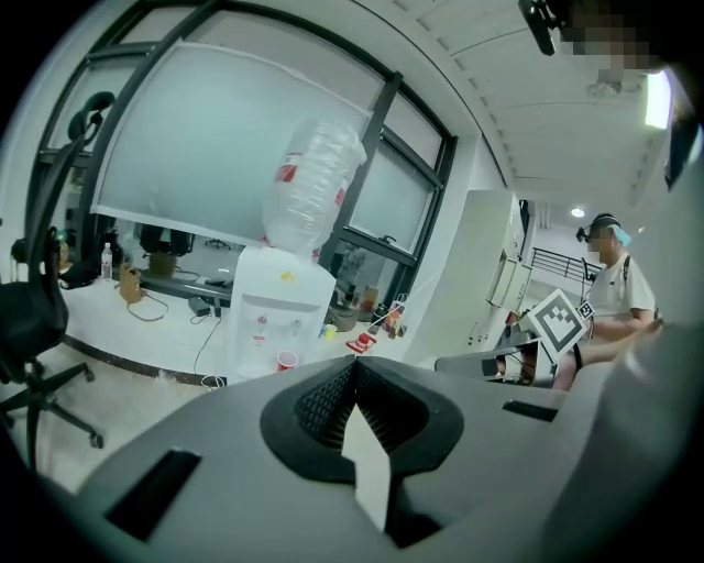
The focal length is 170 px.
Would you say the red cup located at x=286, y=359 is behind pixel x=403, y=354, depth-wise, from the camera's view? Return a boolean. false
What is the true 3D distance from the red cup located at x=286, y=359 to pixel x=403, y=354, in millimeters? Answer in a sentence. Taking depth into account, the red cup located at x=286, y=359 and pixel x=403, y=354 are 1233 mm apart.
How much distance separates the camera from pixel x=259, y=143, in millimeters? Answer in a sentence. From the viewpoint of this photo, pixel x=259, y=143 is 755 mm away.
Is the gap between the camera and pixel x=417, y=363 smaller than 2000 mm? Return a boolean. true
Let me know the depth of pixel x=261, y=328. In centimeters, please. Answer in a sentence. From where the picture was taken, pixel x=261, y=328 is about 45.3 cm away.
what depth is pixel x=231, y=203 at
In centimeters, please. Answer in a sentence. Looking through the camera, pixel x=231, y=203 is about 80.6 cm away.
